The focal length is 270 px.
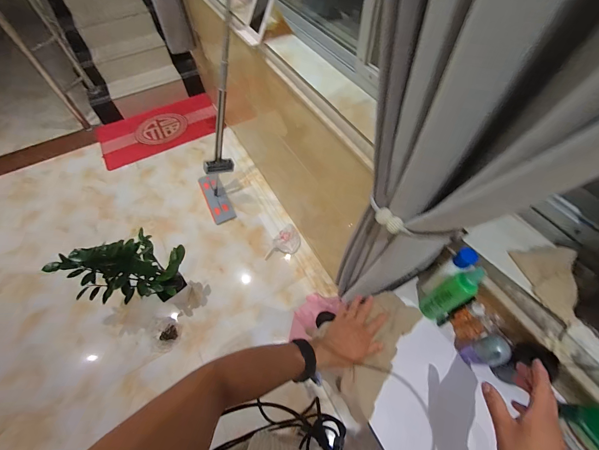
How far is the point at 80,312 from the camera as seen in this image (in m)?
1.487

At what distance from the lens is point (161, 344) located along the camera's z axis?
4.693ft

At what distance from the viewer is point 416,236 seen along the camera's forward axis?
462mm

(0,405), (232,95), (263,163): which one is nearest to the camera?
(0,405)

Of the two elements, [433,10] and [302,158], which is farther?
[302,158]

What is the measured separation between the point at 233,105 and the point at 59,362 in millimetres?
1826

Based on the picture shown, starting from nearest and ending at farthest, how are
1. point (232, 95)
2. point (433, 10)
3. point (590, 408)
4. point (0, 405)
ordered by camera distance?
point (433, 10) < point (590, 408) < point (0, 405) < point (232, 95)

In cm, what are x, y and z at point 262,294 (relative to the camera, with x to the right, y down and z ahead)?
(-21.2, 39.7, 156.4)

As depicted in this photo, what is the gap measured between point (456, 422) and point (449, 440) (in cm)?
3.1

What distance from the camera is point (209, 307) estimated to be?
1.550 meters

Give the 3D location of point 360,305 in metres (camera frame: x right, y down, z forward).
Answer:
(0.133, 0.176, 0.595)

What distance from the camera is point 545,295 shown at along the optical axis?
463 mm

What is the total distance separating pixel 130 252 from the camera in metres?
1.095

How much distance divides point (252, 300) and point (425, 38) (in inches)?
58.32

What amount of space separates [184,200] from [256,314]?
1.004m

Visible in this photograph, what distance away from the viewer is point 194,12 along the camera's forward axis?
1810mm

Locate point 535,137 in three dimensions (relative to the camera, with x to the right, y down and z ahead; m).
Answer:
(0.203, -0.075, 0.236)

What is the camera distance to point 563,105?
0.695 ft

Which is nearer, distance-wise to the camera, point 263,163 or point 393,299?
point 393,299

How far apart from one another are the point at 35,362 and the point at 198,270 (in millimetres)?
914

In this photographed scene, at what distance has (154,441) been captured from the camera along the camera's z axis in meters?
0.235

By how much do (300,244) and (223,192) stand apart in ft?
2.422

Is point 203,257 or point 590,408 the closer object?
point 590,408
